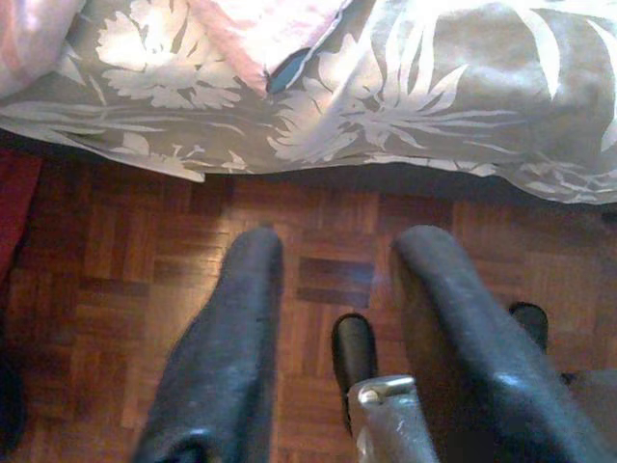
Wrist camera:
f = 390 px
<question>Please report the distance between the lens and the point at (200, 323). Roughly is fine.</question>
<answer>6 centimeters</answer>
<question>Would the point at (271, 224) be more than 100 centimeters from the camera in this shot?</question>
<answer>no</answer>
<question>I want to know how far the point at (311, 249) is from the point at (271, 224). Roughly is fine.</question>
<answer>8 centimeters</answer>
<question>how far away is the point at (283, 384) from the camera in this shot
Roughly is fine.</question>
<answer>64 centimeters</answer>
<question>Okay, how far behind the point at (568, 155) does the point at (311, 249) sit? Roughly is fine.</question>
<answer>38 centimeters</answer>
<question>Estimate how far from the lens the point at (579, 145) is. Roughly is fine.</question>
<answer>25 centimeters</answer>
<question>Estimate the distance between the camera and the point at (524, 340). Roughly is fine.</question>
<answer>6 centimeters</answer>
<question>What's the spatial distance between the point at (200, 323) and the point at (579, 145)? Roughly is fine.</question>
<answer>28 centimeters</answer>
